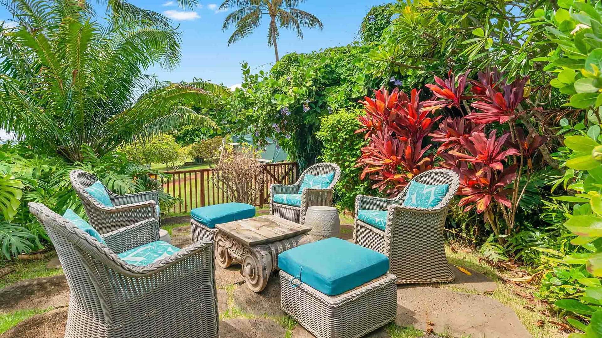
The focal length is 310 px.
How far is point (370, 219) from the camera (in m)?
3.213
